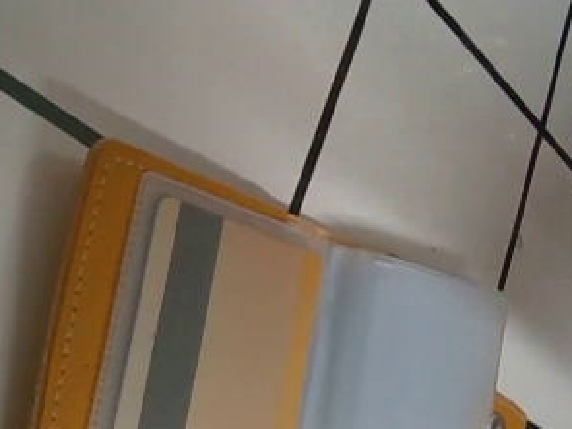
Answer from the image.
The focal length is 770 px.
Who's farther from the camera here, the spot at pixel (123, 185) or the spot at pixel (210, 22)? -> The spot at pixel (210, 22).
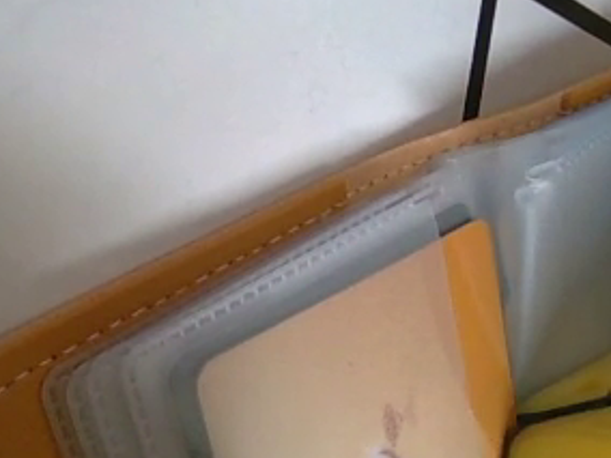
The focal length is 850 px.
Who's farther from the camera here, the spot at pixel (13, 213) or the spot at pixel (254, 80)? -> The spot at pixel (254, 80).
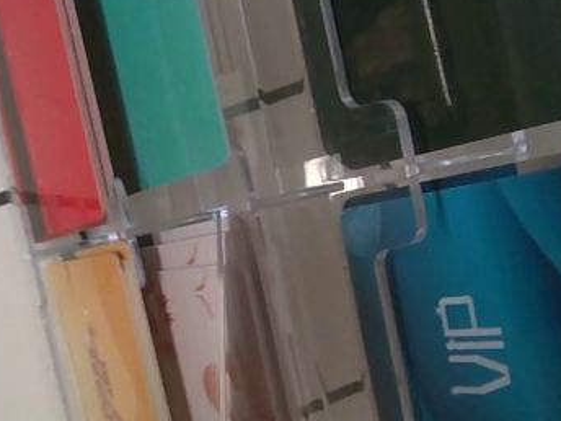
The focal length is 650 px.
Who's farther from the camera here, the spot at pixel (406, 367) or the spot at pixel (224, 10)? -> The spot at pixel (224, 10).
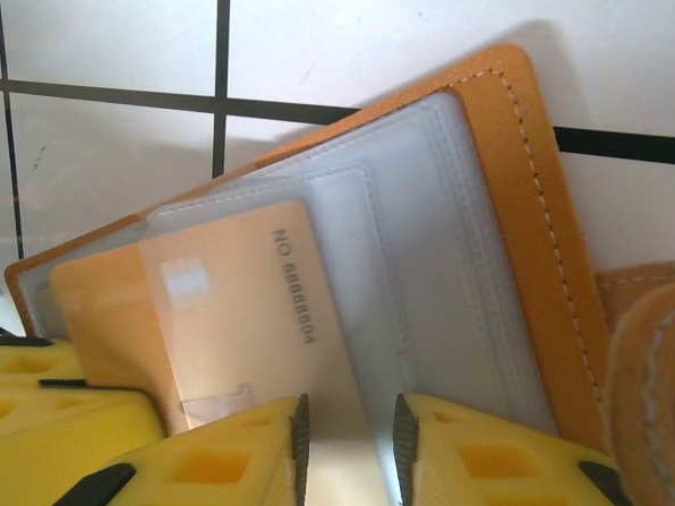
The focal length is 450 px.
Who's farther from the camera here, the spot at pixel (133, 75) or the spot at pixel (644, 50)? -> The spot at pixel (133, 75).
